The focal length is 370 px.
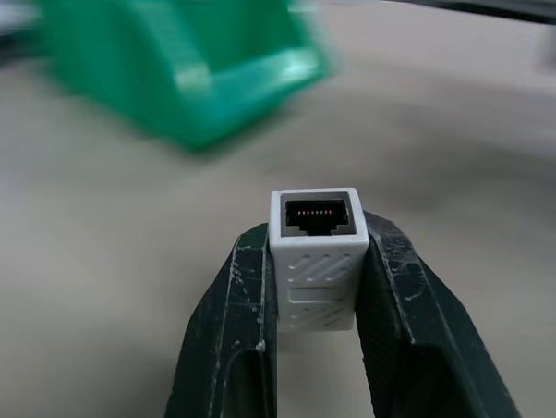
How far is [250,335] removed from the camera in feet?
0.194

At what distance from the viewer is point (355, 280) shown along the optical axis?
82 millimetres

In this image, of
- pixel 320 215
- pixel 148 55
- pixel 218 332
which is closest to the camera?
pixel 218 332

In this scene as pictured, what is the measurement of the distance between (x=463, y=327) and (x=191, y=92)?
0.154m

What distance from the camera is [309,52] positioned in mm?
227

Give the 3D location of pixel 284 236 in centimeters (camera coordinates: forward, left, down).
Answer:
(8.1, -0.2, 0.6)

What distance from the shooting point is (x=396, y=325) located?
6.0 cm

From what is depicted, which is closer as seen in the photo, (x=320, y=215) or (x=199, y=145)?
(x=320, y=215)

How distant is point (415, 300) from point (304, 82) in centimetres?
19.0

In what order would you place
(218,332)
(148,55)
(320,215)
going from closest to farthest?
(218,332) → (320,215) → (148,55)

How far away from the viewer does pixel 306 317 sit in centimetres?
9.0

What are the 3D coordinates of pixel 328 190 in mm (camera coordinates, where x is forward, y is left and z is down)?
(84, -12, -4)

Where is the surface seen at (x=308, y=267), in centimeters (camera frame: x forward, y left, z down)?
(8.0, -0.7, 1.3)

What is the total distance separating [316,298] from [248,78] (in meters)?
0.145

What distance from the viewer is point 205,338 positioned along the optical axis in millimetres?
60

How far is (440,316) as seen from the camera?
0.060m

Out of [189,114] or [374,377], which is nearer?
[374,377]

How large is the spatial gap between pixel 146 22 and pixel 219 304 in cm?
15.1

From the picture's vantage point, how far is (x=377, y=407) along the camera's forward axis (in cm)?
6.8

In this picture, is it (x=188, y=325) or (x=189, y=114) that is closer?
(x=188, y=325)

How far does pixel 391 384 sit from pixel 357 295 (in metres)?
0.024

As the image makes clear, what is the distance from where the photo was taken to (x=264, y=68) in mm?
204
